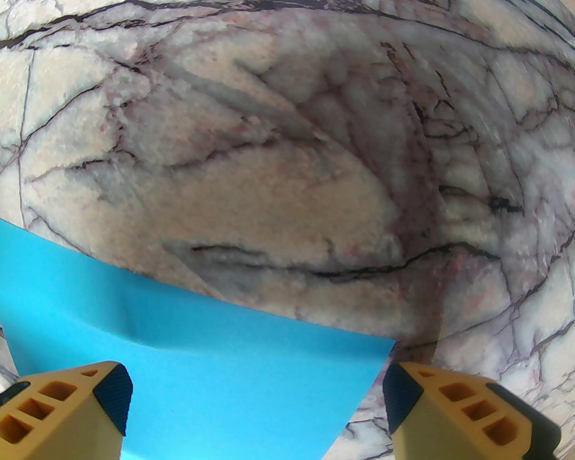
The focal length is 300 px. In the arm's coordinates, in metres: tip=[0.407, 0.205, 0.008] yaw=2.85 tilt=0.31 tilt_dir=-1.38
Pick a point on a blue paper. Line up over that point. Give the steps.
Blue paper: pixel (232, 382)
Spot straight below the gripper: (270, 369)
Gap right in the image ≈ -0.013 m
Gap up in the image ≈ -0.008 m
Image right, in the arm's axes = (cos(yaw), sin(yaw)) = (cos(2.85), sin(2.85)) = (-0.958, 0.287)
Image up, in the arm's axes = (-sin(yaw), cos(yaw)) = (-0.287, -0.958)
Move = gap right * image right + gap up * image up = -0.013 * (-0.958, 0.287) + (-0.008) * (-0.287, -0.958) = (0.015, 0.004) m
Target = tip + move = (0.407, 0.205) + (0.015, 0.004) = (0.422, 0.209) m
Length of the move = sqrt(0.015^2 + 0.004^2) = 0.016 m
Lined up before the move (within 0.02 m)? 0.016 < 0.02, so yes
